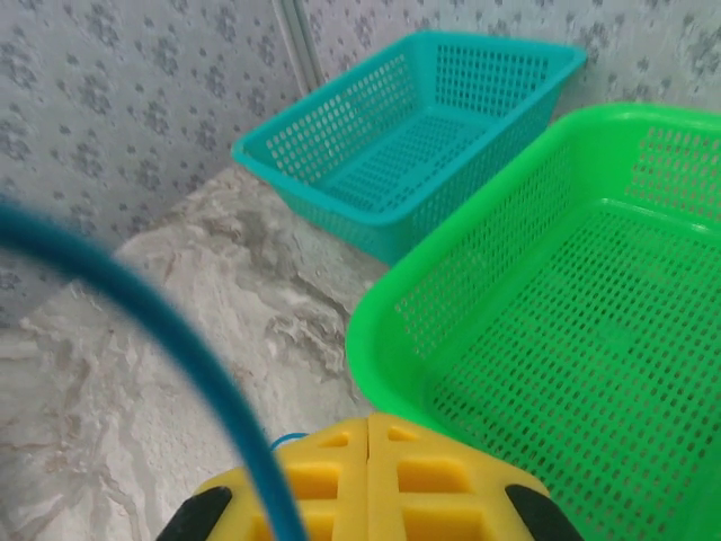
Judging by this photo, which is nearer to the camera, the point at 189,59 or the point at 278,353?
the point at 278,353

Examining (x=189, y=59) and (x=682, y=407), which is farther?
(x=189, y=59)

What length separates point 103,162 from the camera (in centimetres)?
61.5

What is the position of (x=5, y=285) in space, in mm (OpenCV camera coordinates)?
(-472, 19, 576)

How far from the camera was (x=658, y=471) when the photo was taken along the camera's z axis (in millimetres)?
284

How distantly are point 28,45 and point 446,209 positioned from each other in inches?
20.55

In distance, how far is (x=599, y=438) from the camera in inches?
12.02

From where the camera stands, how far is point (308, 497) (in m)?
0.07

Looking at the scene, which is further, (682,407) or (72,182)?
(72,182)

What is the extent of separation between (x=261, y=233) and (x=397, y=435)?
0.50 meters

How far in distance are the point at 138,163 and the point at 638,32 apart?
666 mm

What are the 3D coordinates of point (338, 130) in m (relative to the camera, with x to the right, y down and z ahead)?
(-0.031, -0.187, 0.585)

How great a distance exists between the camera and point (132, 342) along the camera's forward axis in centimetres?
47.7

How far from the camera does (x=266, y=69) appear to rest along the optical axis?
764mm

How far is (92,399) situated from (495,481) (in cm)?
47.8

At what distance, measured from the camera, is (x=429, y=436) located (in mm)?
80

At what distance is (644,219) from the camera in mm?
428
